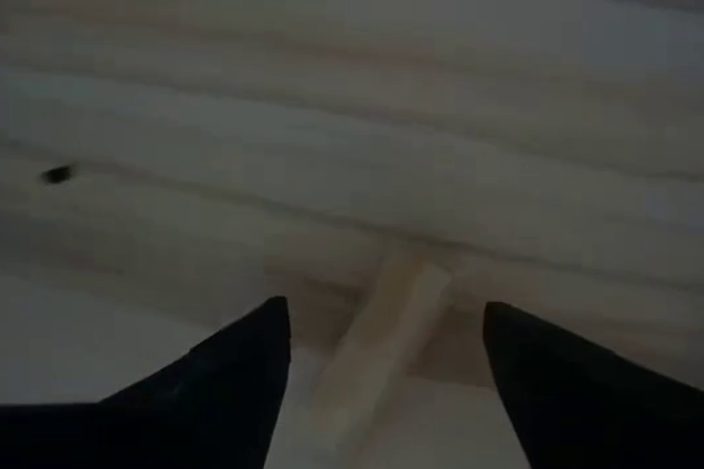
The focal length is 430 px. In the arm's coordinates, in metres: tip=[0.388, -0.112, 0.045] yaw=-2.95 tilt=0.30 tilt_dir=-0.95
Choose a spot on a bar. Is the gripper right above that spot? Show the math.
Bar: at (382, 337)
Spot straight below the gripper: (399, 278)
Offset right in the image: about -0.005 m
Offset up in the image: about -0.022 m
Image right, in the arm's axes = (cos(yaw), sin(yaw)) = (cos(-2.95), sin(-2.95)) = (-0.982, -0.190)
Image up, in the arm's axes = (-sin(yaw), cos(yaw)) = (0.190, -0.982)
Move = offset right * image right + offset up * image up = -0.005 * (-0.982, -0.190) + (-0.022) * (0.190, -0.982) = (0.001, 0.023) m
Goal = tip + move = (0.388, -0.112) + (0.001, 0.023) = (0.389, -0.089) m
Length of the move = sqrt(0.001^2 + 0.023^2) = 0.023 m
Lined up (within 0.02 m)? 0.023 >= 0.02, so no
